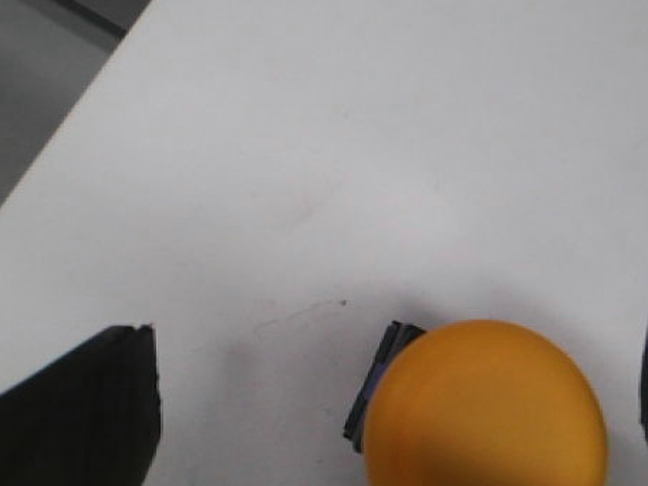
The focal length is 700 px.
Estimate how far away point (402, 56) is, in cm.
20.3
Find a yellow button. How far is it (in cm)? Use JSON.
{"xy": [486, 445], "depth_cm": 10.9}
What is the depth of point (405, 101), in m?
0.200
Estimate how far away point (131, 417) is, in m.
0.092
